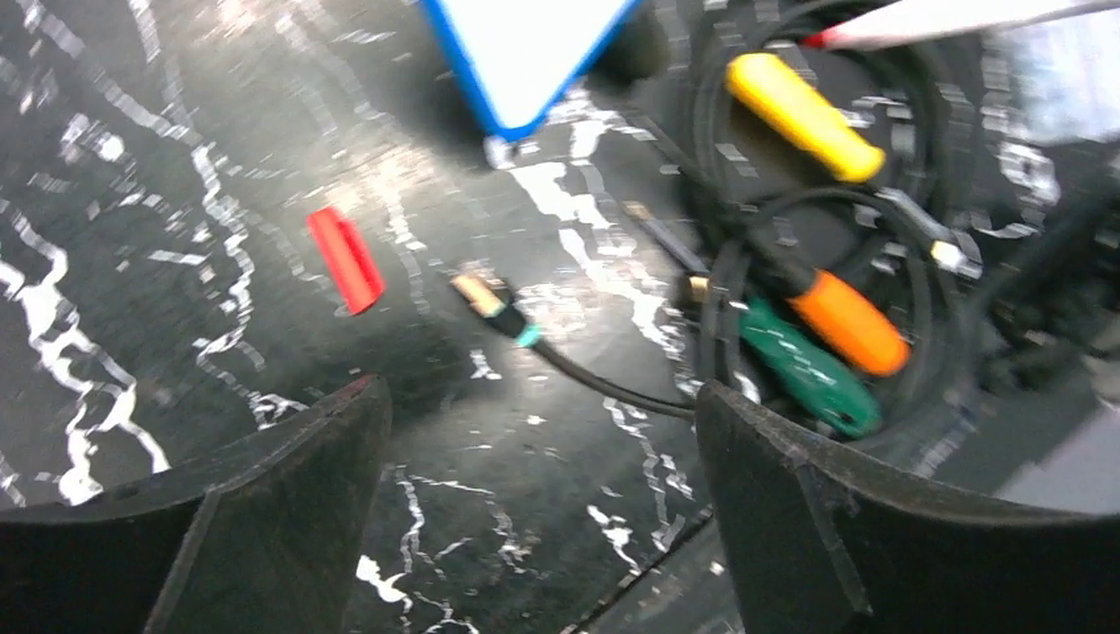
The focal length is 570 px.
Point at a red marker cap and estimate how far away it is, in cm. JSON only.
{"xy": [351, 264], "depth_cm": 22.5}
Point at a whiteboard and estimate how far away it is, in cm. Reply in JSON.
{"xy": [523, 45], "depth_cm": 19.5}
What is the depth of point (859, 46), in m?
0.281
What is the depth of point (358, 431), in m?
0.128
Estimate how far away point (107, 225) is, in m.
0.210
